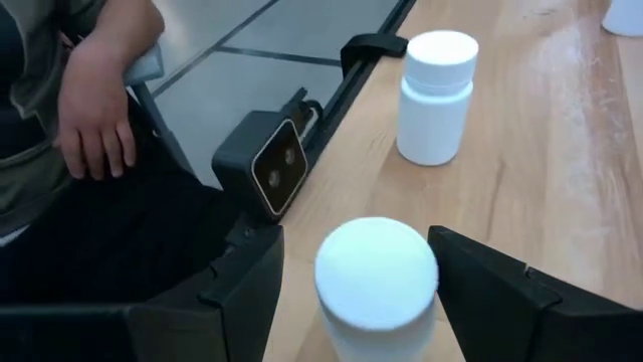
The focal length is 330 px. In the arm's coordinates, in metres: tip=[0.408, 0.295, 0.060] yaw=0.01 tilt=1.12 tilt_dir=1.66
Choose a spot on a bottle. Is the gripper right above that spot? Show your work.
Bottle: pixel (378, 277)
Spot straight below the gripper: (353, 237)
Gap right in the picture: about 0.006 m
Gap up in the picture: about -0.020 m
Picture right, in the arm's axes = (cos(yaw), sin(yaw)) = (cos(0.01), sin(0.01)) = (1.000, 0.010)
Picture up, in the arm's axes = (-sin(yaw), cos(yaw)) = (-0.010, 1.000)
Move = gap right * picture right + gap up * picture up = 0.006 * (1.000, 0.010) + (-0.020) * (-0.010, 1.000) = (0.006, -0.020) m
Goal = tip + move = (0.408, 0.295) + (0.006, -0.020) = (0.414, 0.275) m
Length of the move = sqrt(0.006^2 + (-0.020)^2) = 0.021 m
Lined up (within 0.02 m)? 0.021 >= 0.02, so no
